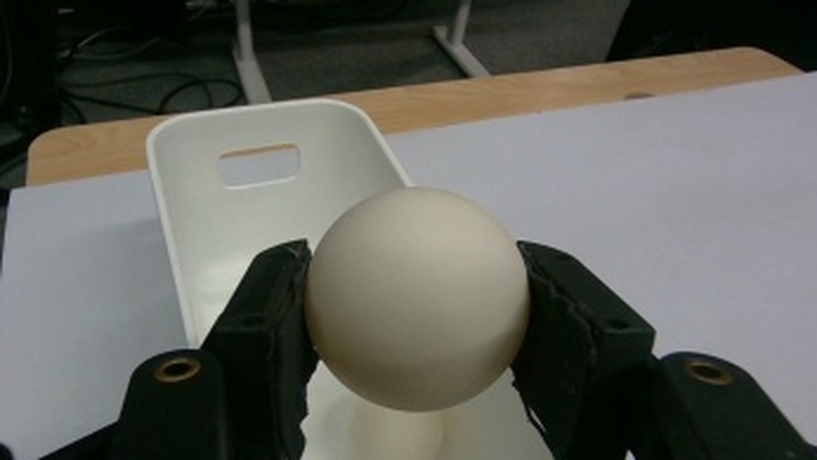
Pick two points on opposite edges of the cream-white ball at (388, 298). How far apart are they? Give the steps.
Actual size ≈ 3.9 cm
Endpoints: (305, 298), (527, 298)
Apparent size = 527 − 305 = 222 px
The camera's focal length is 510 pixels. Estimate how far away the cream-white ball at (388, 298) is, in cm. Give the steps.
Distance from the camera = focal length × actual size / apparent size = 510 × 3.9 / 222 = 9.0 cm
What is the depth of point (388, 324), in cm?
8.3
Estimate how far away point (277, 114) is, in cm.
24.2
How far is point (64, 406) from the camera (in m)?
0.233
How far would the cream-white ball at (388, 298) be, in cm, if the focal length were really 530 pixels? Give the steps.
Distance from the camera = focal length × actual size / apparent size = 530 × 3.9 / 222 = 9.3 cm
